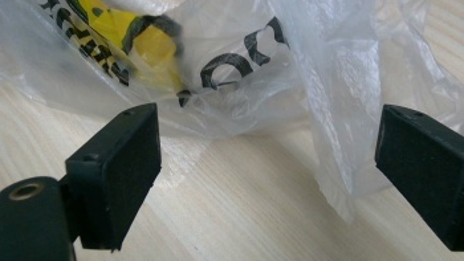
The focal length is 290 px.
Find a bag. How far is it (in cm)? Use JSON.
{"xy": [260, 36], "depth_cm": 13.3}
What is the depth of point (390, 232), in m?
0.152
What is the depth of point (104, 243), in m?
0.068
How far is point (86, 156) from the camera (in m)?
0.065
